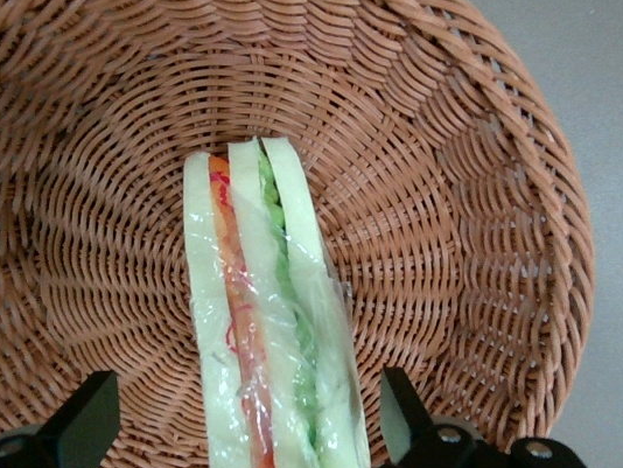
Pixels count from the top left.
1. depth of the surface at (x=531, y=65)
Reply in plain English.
The surface at (x=531, y=65) appears at a camera distance of 8.2 inches.
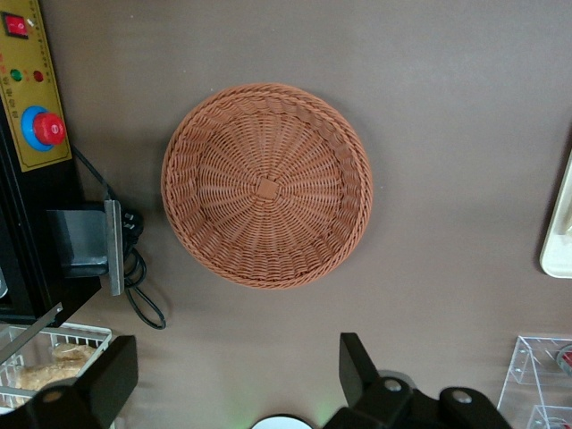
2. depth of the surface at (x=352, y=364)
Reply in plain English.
The surface at (x=352, y=364) appears at a camera distance of 4.8 inches.
